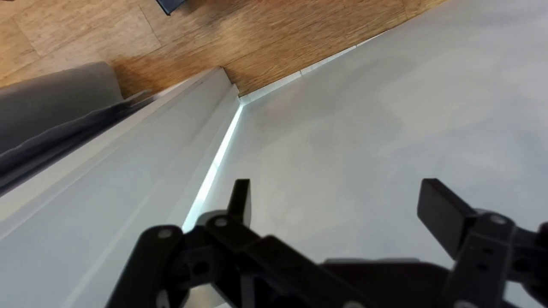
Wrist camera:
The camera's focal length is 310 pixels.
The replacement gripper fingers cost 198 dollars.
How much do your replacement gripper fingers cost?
They cost 198 dollars.
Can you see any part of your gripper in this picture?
Yes, I can.
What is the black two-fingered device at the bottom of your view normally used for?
Gripping and picking up objects.
Is point [263, 159] less than 100 centimetres from the camera?
Yes
If you measured from the camera, would the wooden floor @ [278, 34] or point [494, 196] be closer? Answer in a sentence.
Looking at the wooden floor @ [278, 34] and point [494, 196], what sits nearer the lens is point [494, 196].
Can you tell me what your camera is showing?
My black gripper is over a smooth, pale grey surface beside a raised white panel, with brown wood-look flooring beyond.
